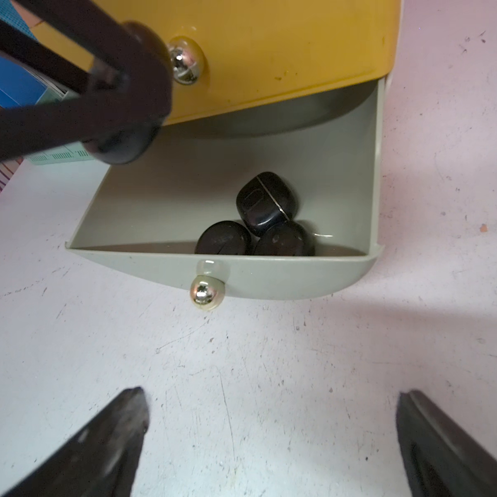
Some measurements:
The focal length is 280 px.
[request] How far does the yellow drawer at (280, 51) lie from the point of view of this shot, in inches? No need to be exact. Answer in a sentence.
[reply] From the lens, the yellow drawer at (280, 51) is about 6 inches away.
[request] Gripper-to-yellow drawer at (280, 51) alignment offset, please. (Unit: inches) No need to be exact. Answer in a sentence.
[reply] The planar move that aligns the end effector with the yellow drawer at (280, 51) is 0 inches right and 4 inches up.
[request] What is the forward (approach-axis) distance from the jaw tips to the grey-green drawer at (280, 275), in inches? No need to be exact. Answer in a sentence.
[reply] Measured along the approach axis, the fingertips are short of the grey-green drawer at (280, 275) by 3 inches.
